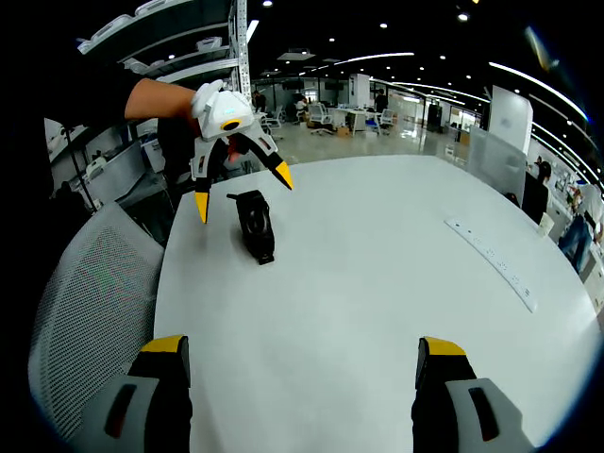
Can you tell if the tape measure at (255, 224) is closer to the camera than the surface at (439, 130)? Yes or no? yes
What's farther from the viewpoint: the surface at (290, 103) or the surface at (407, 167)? the surface at (290, 103)
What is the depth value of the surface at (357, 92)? 4198 millimetres
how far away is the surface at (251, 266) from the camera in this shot 281 millimetres
